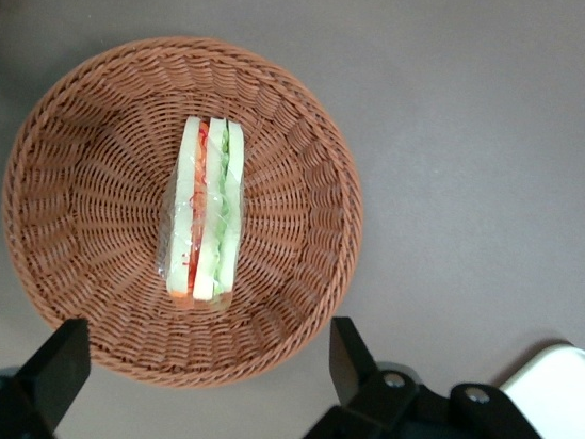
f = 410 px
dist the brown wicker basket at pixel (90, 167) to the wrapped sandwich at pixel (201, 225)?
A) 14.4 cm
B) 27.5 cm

A

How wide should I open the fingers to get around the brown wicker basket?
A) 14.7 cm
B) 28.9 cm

B

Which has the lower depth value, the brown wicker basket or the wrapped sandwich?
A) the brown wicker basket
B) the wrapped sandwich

B

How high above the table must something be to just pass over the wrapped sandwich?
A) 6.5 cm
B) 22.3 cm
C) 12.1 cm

C

